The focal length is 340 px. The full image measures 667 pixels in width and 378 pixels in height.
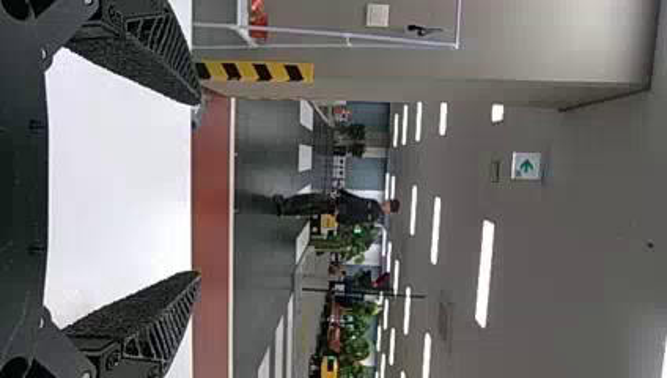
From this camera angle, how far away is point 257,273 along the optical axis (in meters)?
4.148

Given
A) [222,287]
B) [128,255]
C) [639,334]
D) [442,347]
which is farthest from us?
[442,347]

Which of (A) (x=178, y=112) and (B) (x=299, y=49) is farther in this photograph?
(B) (x=299, y=49)

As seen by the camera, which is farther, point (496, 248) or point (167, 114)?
point (496, 248)

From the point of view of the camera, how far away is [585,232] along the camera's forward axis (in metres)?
2.352

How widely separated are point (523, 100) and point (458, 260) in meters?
3.260

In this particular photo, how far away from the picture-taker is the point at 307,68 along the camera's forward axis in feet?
6.571

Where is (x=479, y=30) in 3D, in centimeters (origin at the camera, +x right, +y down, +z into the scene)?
(82.1, -88.7, 191.1)

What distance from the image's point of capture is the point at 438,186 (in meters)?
6.586

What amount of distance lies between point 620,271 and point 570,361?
872 mm

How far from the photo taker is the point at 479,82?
79.95 inches

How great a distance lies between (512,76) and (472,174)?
2943 millimetres

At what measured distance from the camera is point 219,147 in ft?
9.315

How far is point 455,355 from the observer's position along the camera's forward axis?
502.8 centimetres

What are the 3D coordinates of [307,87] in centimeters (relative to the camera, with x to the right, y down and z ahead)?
(-17.6, -67.7, 230.2)

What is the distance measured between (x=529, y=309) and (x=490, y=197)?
1.418 metres

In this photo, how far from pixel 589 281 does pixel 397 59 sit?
197.8 centimetres

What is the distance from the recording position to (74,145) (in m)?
0.317

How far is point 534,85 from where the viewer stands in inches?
79.90

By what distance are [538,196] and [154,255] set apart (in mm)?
3235

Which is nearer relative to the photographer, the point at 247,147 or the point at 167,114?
the point at 167,114

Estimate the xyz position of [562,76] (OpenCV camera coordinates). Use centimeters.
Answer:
(129.4, -63.0, 190.9)

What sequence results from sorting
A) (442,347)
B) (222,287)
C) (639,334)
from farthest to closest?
1. (442,347)
2. (222,287)
3. (639,334)
